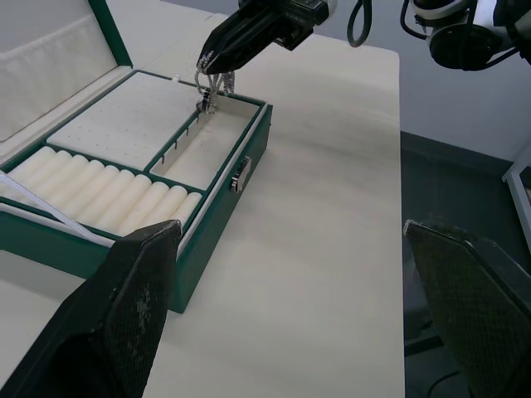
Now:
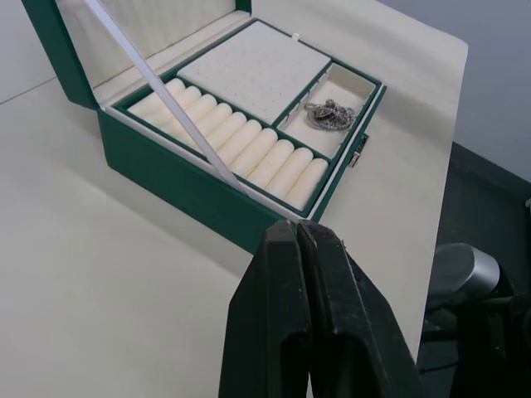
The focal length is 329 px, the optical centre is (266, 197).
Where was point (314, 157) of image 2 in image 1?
[188, 192]
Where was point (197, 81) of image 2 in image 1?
[67, 144]
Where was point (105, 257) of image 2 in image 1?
out of view
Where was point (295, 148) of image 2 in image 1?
[170, 187]
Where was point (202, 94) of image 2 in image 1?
[72, 155]
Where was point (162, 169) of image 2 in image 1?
[31, 239]
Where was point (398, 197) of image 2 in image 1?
[303, 208]
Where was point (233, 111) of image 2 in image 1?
[104, 165]
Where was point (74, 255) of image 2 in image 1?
out of view
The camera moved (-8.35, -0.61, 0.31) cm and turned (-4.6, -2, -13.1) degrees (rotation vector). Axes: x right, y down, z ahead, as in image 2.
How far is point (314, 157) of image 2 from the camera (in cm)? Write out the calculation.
Match in image 1: (188, 192)
Lens distortion: small
With the camera's turn undone = (188, 192) rotated by (4.6, 2, 13.1) degrees = (206, 150)
Disparity in x = 206 - 314 = -108 px
Pixels from centre = 206 - 266 = -60 px
Depth = (focal length · move right - pixels from centre · move ahead) / disparity = (329 · (-8.35) - (-60) · 0.31) / (-108) = (-2747.15 - (-18.6)) / (-108) = -2728.55 / (-108) = 25.3 cm
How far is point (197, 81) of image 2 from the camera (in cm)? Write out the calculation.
Match in image 1: (67, 144)
Lens distortion: small
With the camera's turn undone = (67, 144) rotated by (4.6, 2, 13.1) degrees = (98, 75)
Disparity in x = 98 - 197 = -99 px
Pixels from centre = 98 - 266 = -168 px
Depth = (focal length · move right - pixels from centre · move ahead) / disparity = (329 · (-8.35) - (-168) · 0.31) / (-99) = (-2747.15 - (-52.08)) / (-99) = -2695.07 / (-99) = 27.2 cm
